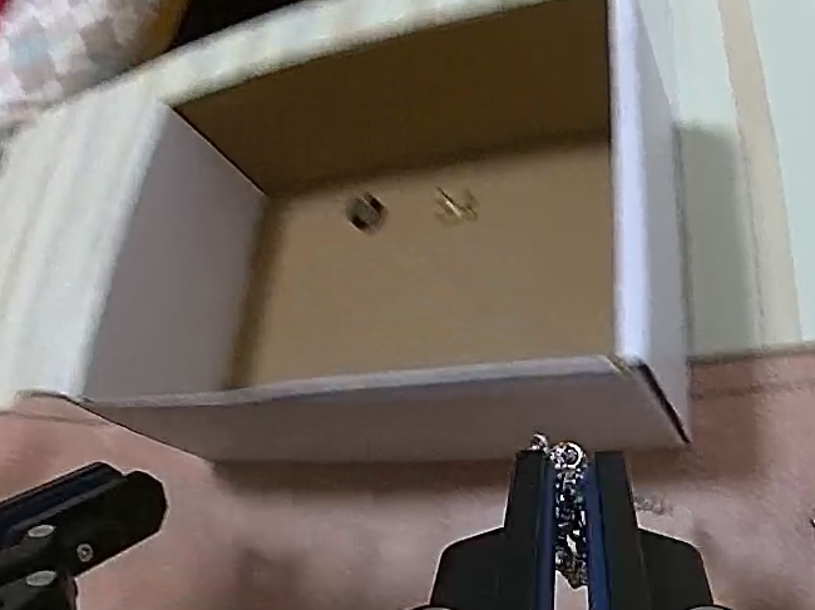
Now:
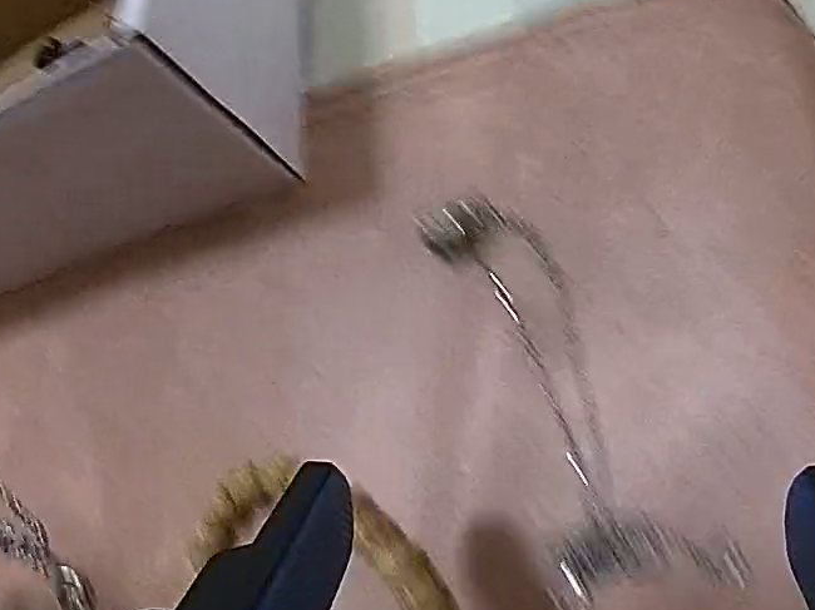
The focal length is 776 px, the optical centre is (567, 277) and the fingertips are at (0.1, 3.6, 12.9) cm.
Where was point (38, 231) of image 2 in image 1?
[409, 442]
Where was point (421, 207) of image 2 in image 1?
[808, 499]
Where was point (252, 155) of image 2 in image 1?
[664, 432]
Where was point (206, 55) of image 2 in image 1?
[666, 360]
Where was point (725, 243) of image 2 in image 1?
out of view
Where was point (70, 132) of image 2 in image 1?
[520, 404]
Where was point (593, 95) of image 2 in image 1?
out of view
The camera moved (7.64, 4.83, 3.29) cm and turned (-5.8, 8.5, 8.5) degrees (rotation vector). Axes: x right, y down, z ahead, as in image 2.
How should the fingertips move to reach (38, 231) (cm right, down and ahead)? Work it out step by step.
In image 1: (409, 442)
Lens distortion: too large to triangulate
Depth ≈ 18.1 cm
Right of the camera ≈ -14.9 cm
Down from the camera ≈ -1.3 cm
Offset = (right, down, depth) - fingertips = (-14.9, -1.3, 18.1) - (0.1, 3.6, 12.9) = (-15.0, -4.9, 5.2) cm
Between the fingers? no
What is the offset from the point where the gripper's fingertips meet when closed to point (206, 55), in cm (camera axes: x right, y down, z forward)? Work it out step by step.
In image 1: (666, 360)
Lens distortion: too large to triangulate
Depth ≈ 15.4 cm
Right of the camera ≈ -8.0 cm
Down from the camera ≈ -4.9 cm
Offset = (right, down, depth) - fingertips = (-8.0, -4.9, 15.4) - (0.1, 3.6, 12.9) = (-8.1, -8.5, 2.5) cm
Between the fingers? no
